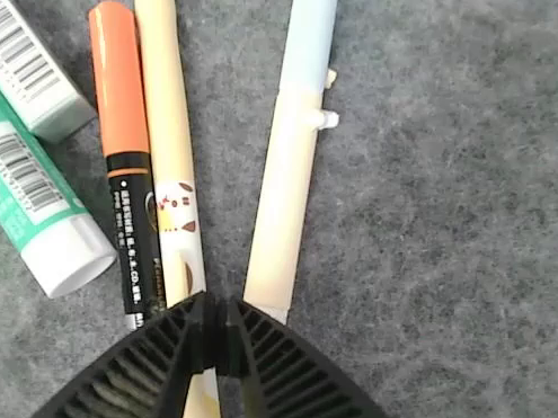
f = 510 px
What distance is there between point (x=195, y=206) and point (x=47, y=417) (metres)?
0.068 m
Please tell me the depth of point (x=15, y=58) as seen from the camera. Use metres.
0.131 m
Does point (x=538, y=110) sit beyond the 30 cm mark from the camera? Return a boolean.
False
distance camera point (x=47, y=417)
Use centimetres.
8.2 cm
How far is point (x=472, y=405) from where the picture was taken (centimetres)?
13.2 cm
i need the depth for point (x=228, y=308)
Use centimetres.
12.6 cm
